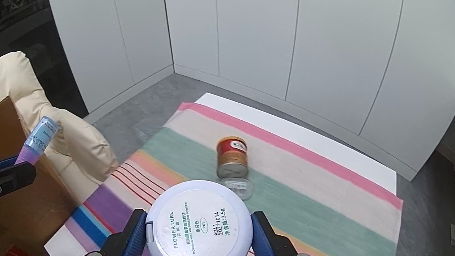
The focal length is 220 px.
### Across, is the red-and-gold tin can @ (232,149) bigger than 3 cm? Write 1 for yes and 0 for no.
1

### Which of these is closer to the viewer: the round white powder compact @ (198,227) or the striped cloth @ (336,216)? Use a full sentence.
Of the round white powder compact @ (198,227) and the striped cloth @ (336,216), the shallower in depth is the round white powder compact.

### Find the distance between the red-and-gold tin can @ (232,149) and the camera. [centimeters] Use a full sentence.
Seen from the camera, the red-and-gold tin can @ (232,149) lies at a depth of 37.6 cm.

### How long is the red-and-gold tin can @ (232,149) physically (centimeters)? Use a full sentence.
The span of the red-and-gold tin can @ (232,149) along its longest direction is 7.2 cm.

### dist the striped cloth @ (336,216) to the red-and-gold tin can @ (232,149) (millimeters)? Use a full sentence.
A string stretched from the striped cloth @ (336,216) to the red-and-gold tin can @ (232,149) would measure 225 mm.

